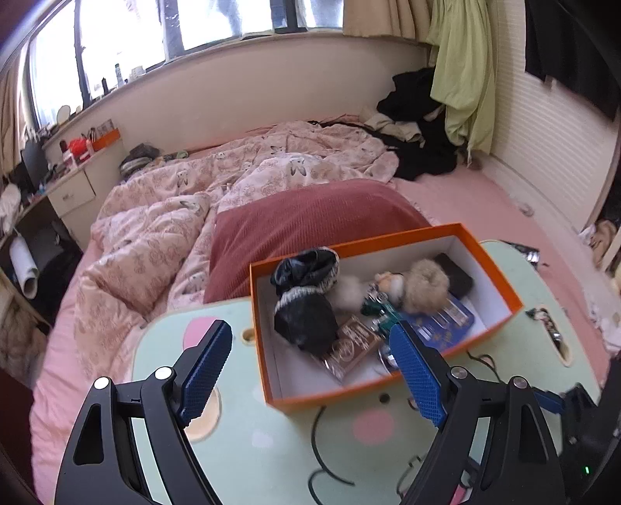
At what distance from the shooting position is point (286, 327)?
0.18 metres

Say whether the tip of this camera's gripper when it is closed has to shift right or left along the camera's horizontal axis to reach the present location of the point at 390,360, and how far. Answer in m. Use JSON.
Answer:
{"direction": "right", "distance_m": 0.075}

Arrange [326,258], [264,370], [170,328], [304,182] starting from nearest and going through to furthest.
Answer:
[264,370], [326,258], [170,328], [304,182]

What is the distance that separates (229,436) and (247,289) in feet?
0.55

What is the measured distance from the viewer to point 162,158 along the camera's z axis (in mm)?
1049

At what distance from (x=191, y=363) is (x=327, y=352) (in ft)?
0.47

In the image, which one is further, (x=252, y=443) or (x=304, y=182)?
(x=304, y=182)

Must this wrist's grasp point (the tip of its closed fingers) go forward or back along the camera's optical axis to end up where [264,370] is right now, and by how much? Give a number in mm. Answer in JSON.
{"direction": "forward", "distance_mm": 25}

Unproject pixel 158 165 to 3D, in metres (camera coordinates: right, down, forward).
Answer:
(-0.777, -0.487, 0.986)

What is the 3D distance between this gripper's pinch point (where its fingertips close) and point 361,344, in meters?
0.09

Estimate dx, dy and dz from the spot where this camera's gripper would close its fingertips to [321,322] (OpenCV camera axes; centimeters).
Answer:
(1.0, 1.3, 4.9)

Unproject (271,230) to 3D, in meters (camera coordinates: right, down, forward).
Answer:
(-0.049, -0.039, 0.313)

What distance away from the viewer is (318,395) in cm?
13.4

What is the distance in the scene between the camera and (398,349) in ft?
0.32

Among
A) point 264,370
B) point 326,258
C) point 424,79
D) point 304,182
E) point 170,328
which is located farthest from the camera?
point 424,79

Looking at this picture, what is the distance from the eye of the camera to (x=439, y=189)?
2.402 ft

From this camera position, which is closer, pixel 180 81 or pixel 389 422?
pixel 389 422

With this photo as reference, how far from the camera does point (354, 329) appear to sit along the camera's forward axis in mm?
212

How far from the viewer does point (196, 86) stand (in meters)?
0.89

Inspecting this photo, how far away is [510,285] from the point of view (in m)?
0.17

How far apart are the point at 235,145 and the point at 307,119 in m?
0.48

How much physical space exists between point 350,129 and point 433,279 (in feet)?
3.24

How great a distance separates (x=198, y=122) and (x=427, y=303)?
1.35 meters

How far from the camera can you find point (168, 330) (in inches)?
9.73

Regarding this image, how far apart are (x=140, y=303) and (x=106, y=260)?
0.395ft

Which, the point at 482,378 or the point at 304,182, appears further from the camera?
the point at 304,182

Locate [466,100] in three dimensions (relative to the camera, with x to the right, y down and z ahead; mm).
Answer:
(622, -630, 628)
